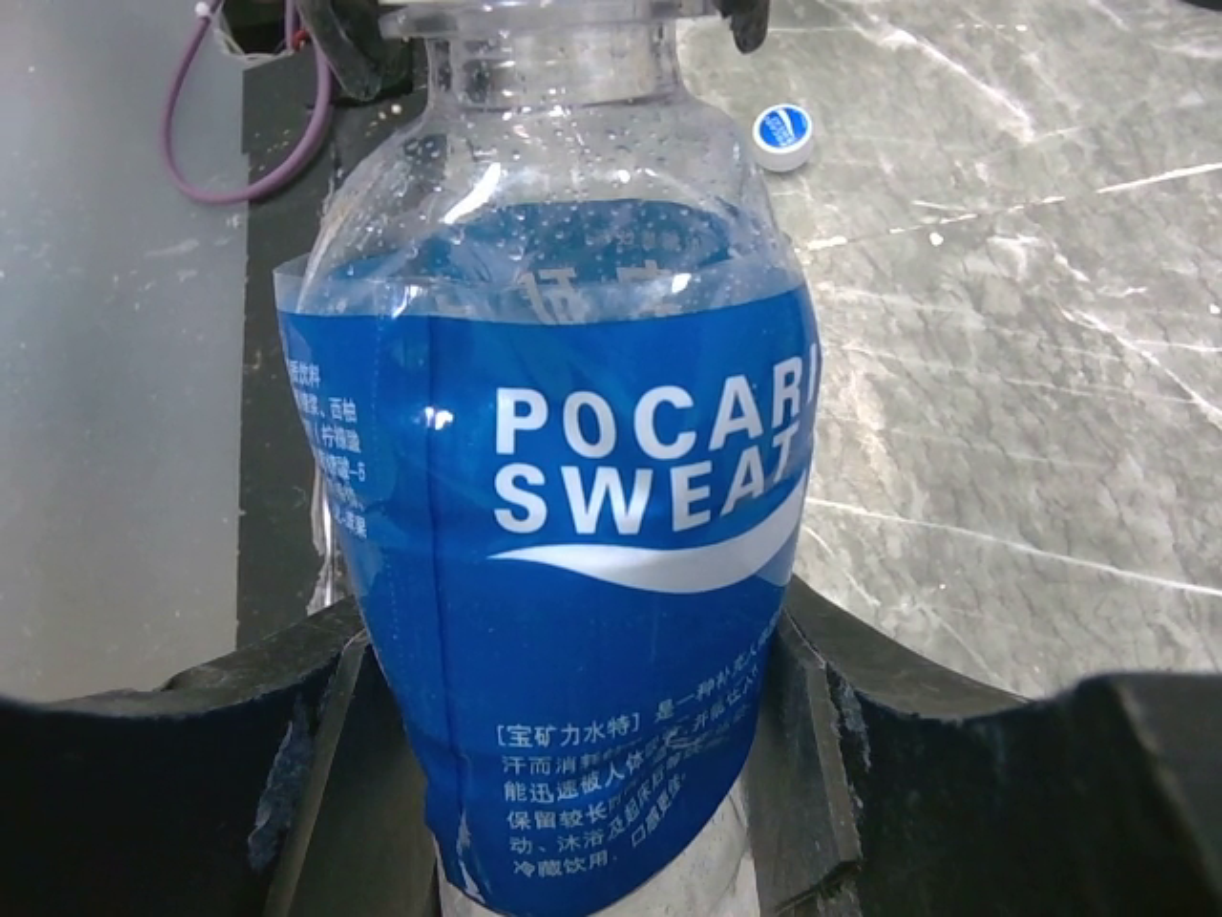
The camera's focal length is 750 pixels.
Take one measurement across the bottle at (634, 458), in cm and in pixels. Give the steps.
Actual size ≈ 5.0 cm
Edge pixels: (317, 458), (810, 458)
Apparent size = 810 - 317 = 493 px
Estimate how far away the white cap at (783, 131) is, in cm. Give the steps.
Actual size ≈ 3.3 cm
Edge pixels: (783, 104), (783, 170)
Apparent size = 170 - 104 = 66 px
Depth = focal length * actual size / apparent size = 750 * 3.3 / 66 = 37.5 cm
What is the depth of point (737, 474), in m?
0.068
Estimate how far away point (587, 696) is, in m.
0.071
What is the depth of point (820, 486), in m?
0.342
